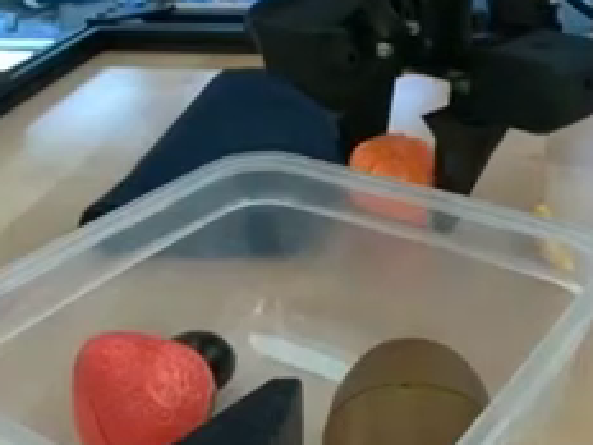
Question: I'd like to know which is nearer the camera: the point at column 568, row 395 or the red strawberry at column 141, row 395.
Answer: the red strawberry at column 141, row 395

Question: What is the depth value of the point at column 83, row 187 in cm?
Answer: 50.4 cm

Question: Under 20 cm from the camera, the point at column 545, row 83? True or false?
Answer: false

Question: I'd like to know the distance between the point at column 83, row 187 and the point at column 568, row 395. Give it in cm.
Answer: 31.6 cm

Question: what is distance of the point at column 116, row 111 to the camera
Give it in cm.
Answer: 61.8 cm

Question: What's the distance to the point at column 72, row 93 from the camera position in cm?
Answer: 65.9 cm

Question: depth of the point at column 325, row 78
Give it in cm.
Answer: 34.2 cm

